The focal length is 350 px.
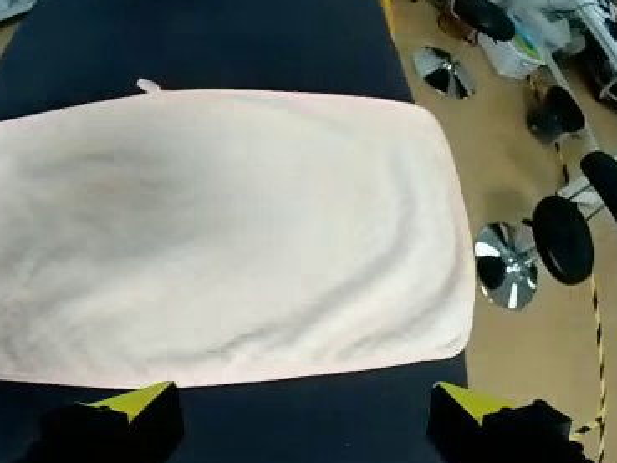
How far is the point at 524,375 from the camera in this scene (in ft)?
3.56

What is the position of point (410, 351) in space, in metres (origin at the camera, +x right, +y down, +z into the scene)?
(0.103, 0.119, 0.328)

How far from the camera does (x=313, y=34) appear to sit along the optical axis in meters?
0.47

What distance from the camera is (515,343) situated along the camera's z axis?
112.7 cm

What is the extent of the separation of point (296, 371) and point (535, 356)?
1269mm

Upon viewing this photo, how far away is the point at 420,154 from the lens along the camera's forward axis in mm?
406

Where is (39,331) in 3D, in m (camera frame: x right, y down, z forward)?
(-0.285, 0.096, 0.281)

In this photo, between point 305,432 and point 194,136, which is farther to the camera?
point 194,136

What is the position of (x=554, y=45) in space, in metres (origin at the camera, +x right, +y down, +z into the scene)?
(1.615, -1.298, 1.687)

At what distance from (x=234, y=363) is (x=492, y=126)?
164.3cm

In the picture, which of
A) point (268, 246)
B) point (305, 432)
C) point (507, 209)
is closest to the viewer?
point (305, 432)

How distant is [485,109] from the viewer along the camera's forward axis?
1514 mm

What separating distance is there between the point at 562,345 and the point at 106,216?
1.61 meters

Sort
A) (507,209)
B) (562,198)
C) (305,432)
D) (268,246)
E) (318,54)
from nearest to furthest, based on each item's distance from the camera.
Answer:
(305,432) → (268,246) → (318,54) → (562,198) → (507,209)

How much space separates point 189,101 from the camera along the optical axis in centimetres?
38.2

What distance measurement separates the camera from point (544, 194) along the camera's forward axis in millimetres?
1401

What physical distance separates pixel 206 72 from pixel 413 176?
29.3 cm

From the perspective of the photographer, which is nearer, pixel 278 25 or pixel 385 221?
pixel 385 221

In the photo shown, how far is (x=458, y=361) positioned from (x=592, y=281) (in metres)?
1.55

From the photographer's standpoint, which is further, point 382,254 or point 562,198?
point 562,198

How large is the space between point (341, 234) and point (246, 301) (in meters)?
0.12

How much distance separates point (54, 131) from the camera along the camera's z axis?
352 millimetres

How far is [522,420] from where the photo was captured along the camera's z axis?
65mm
